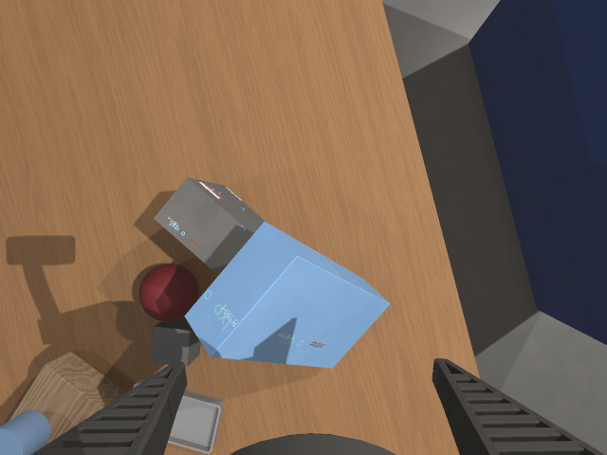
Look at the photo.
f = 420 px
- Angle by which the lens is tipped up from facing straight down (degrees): 6
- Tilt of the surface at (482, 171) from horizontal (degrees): 0
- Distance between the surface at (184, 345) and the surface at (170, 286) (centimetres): 6.3
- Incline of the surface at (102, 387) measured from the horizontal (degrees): 90
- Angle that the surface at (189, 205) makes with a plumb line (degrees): 90
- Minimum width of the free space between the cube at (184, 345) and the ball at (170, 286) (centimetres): 0.5
